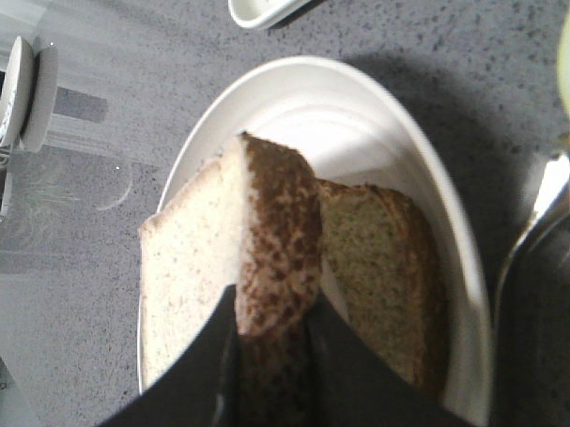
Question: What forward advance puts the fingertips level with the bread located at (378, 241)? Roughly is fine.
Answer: ~2 cm

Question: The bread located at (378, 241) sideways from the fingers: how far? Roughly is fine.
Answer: right 3 cm

